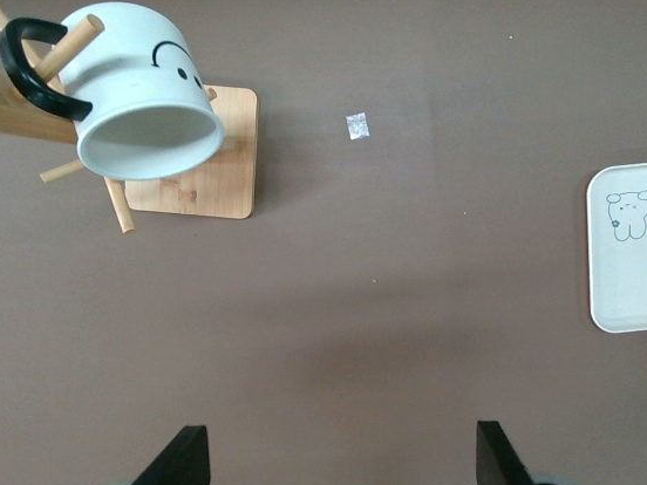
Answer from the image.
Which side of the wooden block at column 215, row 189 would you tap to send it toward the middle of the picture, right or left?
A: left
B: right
A
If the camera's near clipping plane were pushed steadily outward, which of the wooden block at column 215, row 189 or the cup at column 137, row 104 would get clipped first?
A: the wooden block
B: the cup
B
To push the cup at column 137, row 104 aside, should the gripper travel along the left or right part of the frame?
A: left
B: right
A
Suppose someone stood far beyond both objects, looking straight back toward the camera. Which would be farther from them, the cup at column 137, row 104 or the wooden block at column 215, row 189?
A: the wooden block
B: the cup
B
